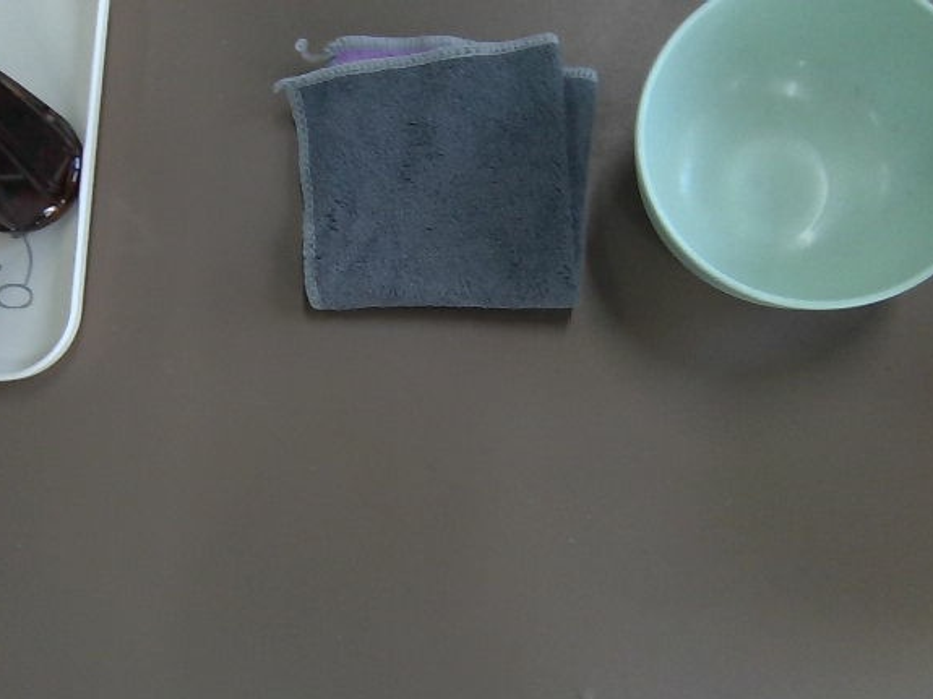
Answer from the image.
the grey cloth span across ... 0.132 m.
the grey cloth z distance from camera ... 0.342 m.
